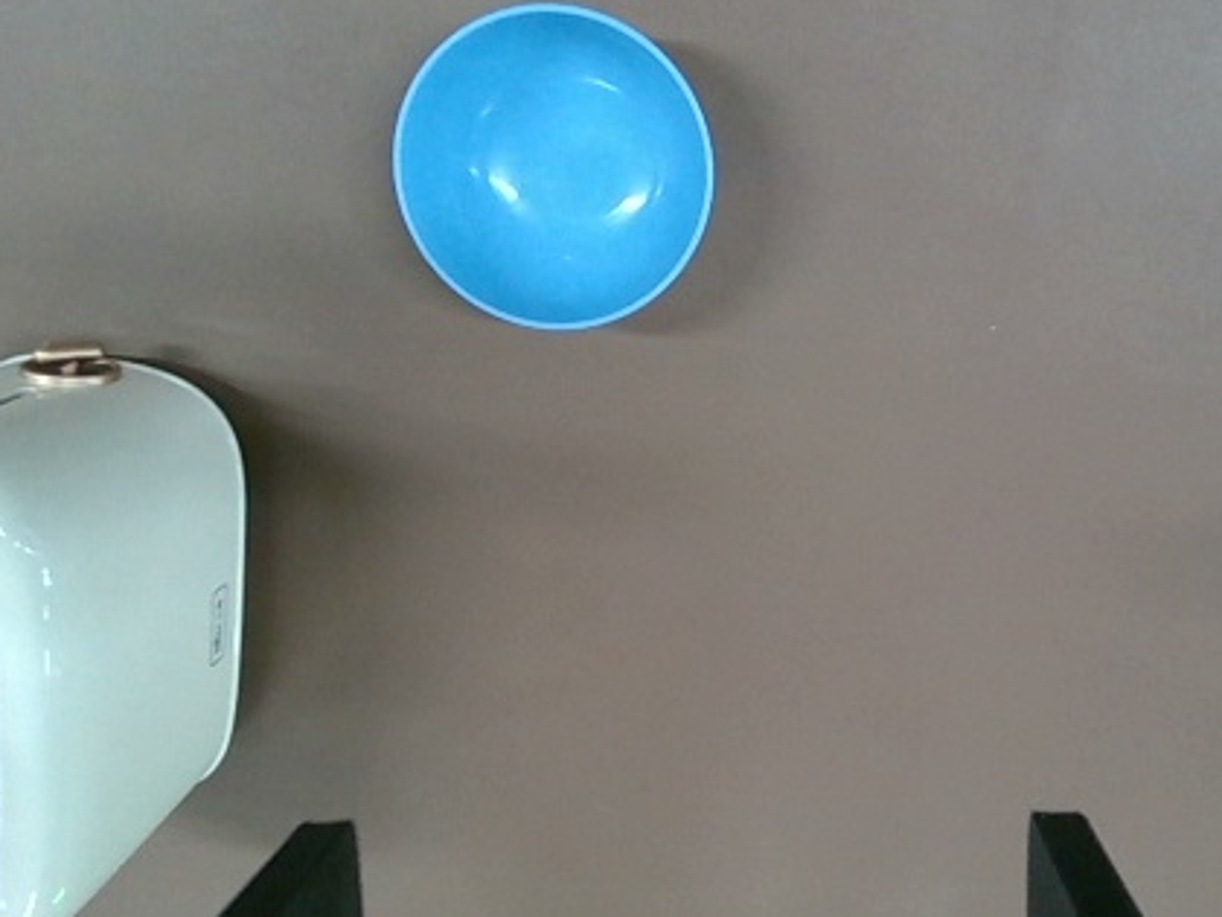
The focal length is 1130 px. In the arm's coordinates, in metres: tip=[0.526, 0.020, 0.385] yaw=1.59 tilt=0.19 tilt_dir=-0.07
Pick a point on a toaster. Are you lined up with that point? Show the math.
Toaster: at (36, 513)
Spot straight below the gripper: (762, 315)
Error right in the picture ≈ -0.266 m
Error up in the picture ≈ -0.039 m
Picture right, in the arm's axes = (cos(yaw), sin(yaw)) = (cos(1.59), sin(1.59)) = (-0.019, 1.000)
Picture up, in the arm's axes = (-sin(yaw), cos(yaw)) = (-1.000, -0.019)
Move = error right * picture right + error up * picture up = -0.266 * (-0.019, 1.000) + (-0.039) * (-1.000, -0.019) = (0.044, -0.265) m
Target = tip + move = (0.526, 0.020) + (0.044, -0.265) = (0.570, -0.245) m
Distance to move = sqrt(0.044^2 + (-0.265)^2) = 0.269 m
Lined up (within 0.02 m)? 0.269 >= 0.02, so no
